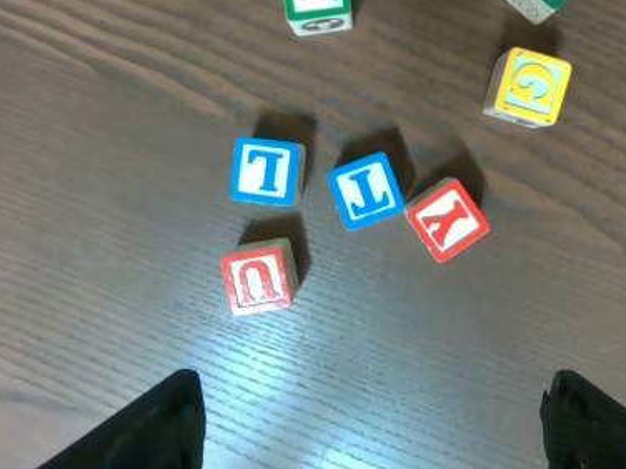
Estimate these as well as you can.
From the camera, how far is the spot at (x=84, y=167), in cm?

Around 30.1 centimeters

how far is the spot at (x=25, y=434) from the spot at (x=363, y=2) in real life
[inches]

Around 12.0 inches

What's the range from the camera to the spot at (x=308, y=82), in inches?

Around 11.0 inches

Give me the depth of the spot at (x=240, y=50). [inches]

Around 11.1 inches

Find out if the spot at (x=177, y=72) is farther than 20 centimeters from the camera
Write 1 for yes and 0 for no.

1

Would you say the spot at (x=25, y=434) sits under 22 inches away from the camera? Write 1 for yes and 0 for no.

1

